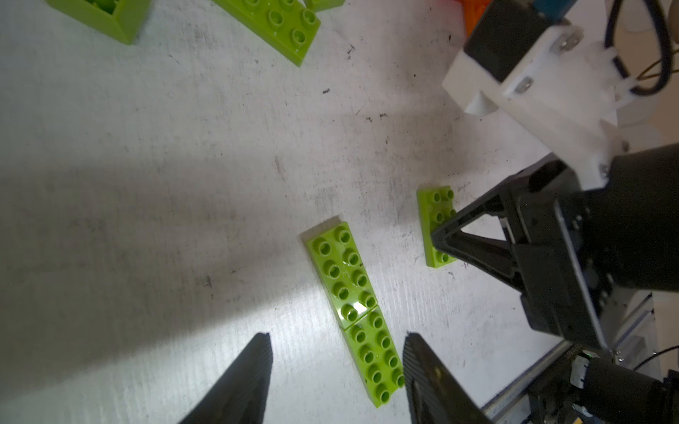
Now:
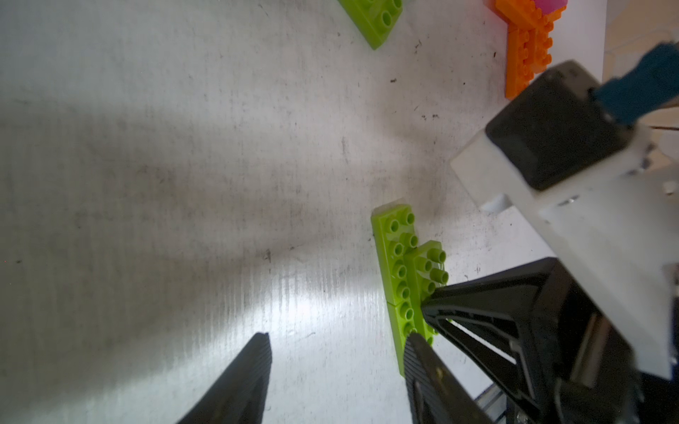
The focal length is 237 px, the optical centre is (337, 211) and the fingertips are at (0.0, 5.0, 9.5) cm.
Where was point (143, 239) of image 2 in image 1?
[81, 283]
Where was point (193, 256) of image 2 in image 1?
[131, 292]
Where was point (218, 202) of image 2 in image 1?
[150, 240]
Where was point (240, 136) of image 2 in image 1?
[165, 177]
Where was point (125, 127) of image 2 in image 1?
[53, 188]
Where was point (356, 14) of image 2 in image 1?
[270, 38]
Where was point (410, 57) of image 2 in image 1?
[343, 64]
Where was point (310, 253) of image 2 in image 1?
[254, 274]
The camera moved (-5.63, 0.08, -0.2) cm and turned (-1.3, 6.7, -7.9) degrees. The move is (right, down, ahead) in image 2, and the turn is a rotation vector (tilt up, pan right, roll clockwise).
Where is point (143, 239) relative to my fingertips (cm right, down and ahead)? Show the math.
Match in image 1: (81, 283)
Lens distortion: small
Without the rotation = (81, 283) rotated by (1.3, -6.7, 7.9) degrees = (5, 245)
Shift in x = 5 - 143 = -138 px
Pixels from centre = 5 - 337 = -332 px
Depth = (focal length × move right - pixels from centre × move ahead) / shift = (237 × (-5.63) - (-332) × (-0.2)) / (-138) = (-1334.31 - 66.4) / (-138) = -1400.71 / (-138) = 10.2 cm
Right of the camera = (x - centre x) × depth / focal length = (143 - 337) × 10.2 / 237 = -8.3 cm
Down from the camera = (y - centre y) × depth / focal length = (239 - 211) × 10.2 / 237 = 1.2 cm
From the fingertips = (right, down, depth) - fingertips = (-8.3, 1.2, 10.2) - (0.0, 5.0, 9.5) = (-8.3, -3.8, 0.7) cm
Between the fingers? no
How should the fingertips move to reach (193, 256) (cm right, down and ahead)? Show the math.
Match in image 1: (131, 292)
Lens distortion: small
Without the rotation = (131, 292) rotated by (1.3, -6.7, 7.9) degrees = (68, 261)
Shift in x = 68 - 193 = -125 px
Pixels from centre = 68 - 337 = -269 px
Depth = (focal length × move right - pixels from centre × move ahead) / shift = (237 × (-5.63) - (-269) × (-0.2)) / (-125) = (-1334.31 - 53.8) / (-125) = -1388.11 / (-125) = 11.1 cm
Right of the camera = (x - centre x) × depth / focal length = (193 - 337) × 11.1 / 237 = -6.7 cm
Down from the camera = (y - centre y) × depth / focal length = (256 - 211) × 11.1 / 237 = 2.1 cm
From the fingertips = (right, down, depth) - fingertips = (-6.7, 2.1, 11.1) - (0.0, 5.0, 9.5) = (-6.7, -2.9, 1.6) cm
Between the fingers? no
